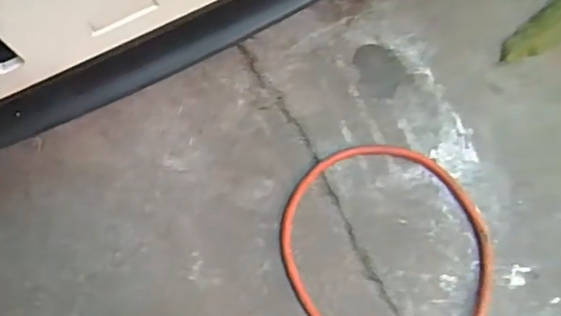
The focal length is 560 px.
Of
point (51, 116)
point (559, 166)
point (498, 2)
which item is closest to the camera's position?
point (51, 116)

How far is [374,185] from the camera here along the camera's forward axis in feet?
1.96

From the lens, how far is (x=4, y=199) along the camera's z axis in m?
0.57

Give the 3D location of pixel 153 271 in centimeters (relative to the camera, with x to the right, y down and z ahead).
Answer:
(-13.4, 11.9, 57.6)

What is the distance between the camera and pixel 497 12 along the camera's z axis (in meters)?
0.64

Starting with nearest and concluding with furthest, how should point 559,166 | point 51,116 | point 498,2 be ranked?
point 51,116
point 559,166
point 498,2

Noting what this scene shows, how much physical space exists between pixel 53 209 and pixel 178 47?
244 millimetres

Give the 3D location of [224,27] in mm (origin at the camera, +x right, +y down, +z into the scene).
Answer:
(-45, -104, 450)

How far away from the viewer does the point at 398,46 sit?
617 millimetres

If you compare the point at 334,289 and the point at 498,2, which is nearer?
the point at 334,289

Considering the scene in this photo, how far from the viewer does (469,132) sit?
603 mm

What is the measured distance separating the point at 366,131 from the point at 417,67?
0.09 m

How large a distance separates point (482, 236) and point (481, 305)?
6.8 centimetres

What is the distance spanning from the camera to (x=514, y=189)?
59.5 centimetres

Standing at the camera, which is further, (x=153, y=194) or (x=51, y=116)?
(x=153, y=194)

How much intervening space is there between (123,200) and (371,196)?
261mm

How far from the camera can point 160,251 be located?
57.8cm

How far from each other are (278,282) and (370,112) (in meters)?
0.20

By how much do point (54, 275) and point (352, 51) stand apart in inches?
15.69

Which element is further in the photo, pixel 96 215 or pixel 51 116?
pixel 96 215

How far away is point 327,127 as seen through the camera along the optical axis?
0.60 meters

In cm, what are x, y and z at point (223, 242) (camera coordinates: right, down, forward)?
(-6.1, 8.9, 58.4)

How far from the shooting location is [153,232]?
1.911 feet
